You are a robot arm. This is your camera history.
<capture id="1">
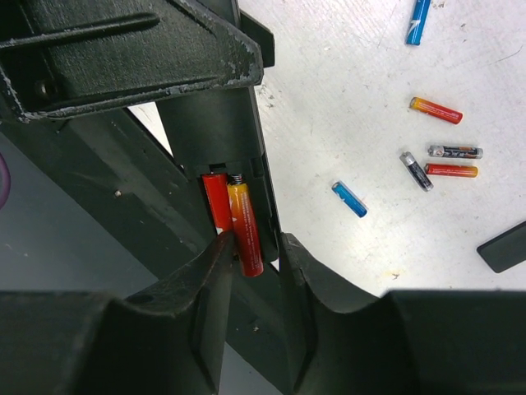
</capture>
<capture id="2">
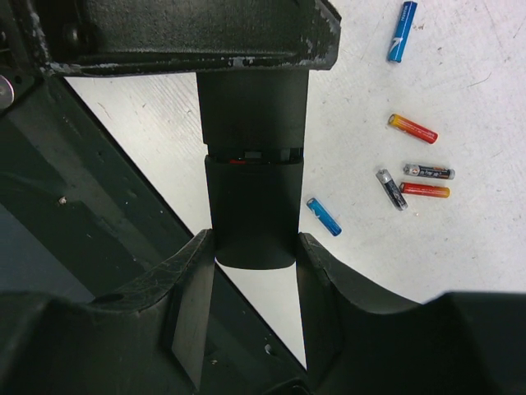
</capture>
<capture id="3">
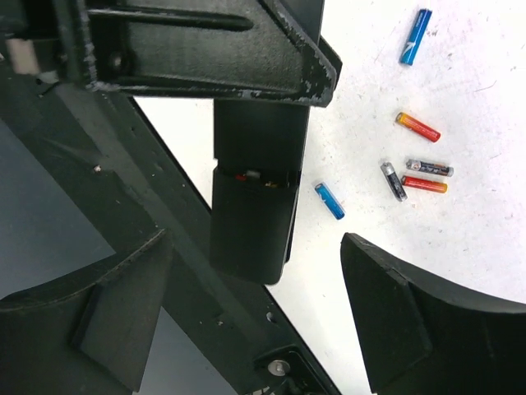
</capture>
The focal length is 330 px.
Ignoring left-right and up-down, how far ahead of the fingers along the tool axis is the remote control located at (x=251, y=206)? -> ~7 mm
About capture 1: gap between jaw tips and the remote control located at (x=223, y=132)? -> ~52 mm
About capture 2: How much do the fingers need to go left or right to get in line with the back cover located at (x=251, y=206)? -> 1 mm left
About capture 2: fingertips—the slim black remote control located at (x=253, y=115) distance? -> ~61 mm
